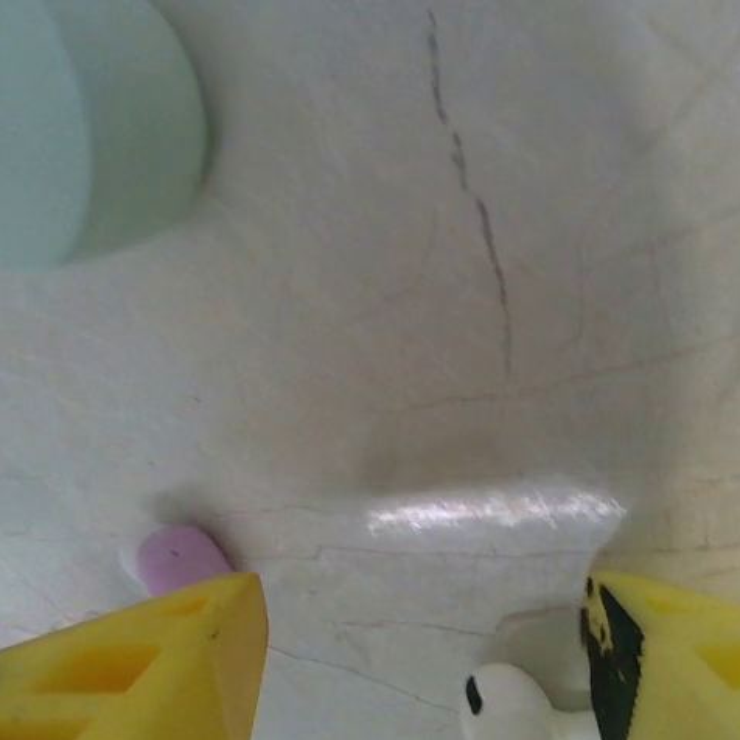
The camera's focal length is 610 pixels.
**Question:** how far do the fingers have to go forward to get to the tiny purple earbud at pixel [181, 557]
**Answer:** 1.9cm or so.

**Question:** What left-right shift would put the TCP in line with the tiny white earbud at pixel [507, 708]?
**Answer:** About 1.3cm right.

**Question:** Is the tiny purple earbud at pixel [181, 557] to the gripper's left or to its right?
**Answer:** For the tiny purple earbud at pixel [181, 557], it's left.

